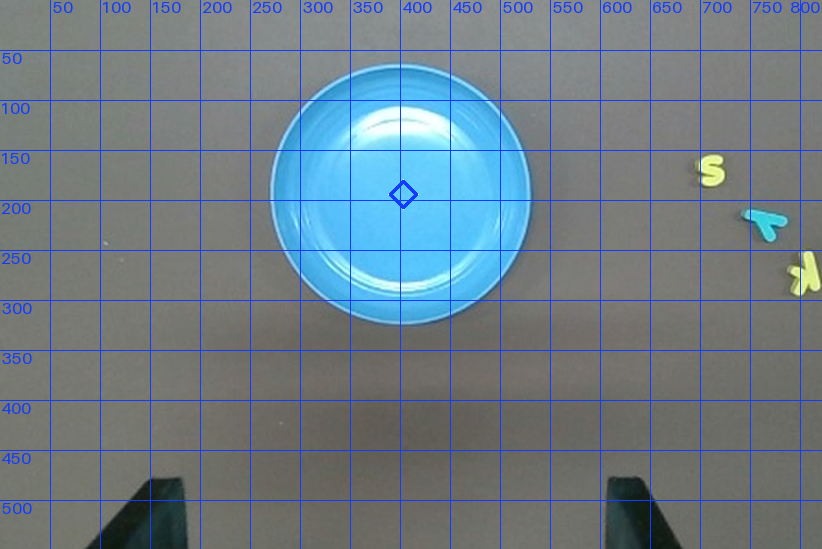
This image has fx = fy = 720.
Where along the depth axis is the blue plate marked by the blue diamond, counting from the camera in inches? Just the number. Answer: 22.0
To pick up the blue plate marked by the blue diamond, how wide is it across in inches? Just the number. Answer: 7.8
